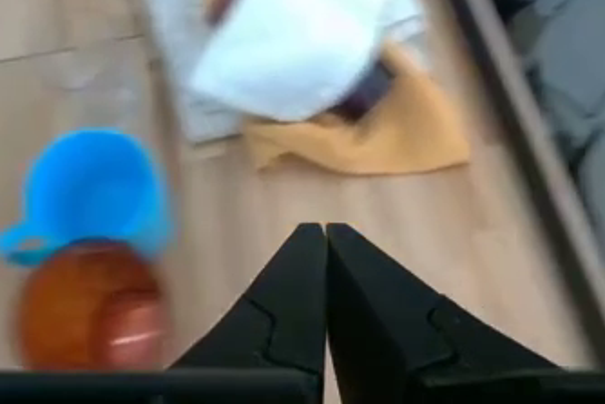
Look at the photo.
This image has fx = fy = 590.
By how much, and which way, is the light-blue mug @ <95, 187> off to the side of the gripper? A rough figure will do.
Probably 15 cm to the left.

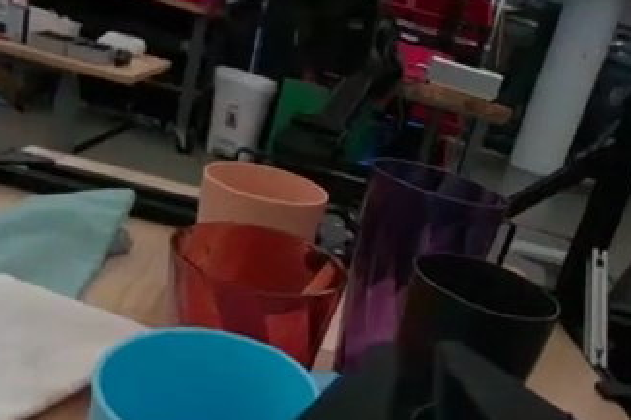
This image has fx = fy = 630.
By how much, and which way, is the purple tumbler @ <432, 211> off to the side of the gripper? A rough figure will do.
Probably 3 cm to the right.

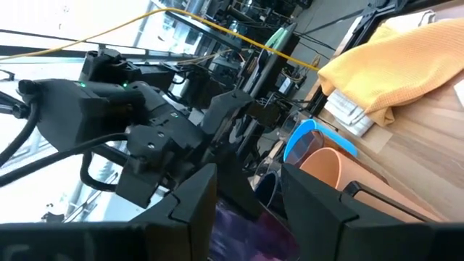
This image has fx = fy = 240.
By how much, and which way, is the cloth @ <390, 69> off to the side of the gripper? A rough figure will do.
Probably 29 cm to the right.

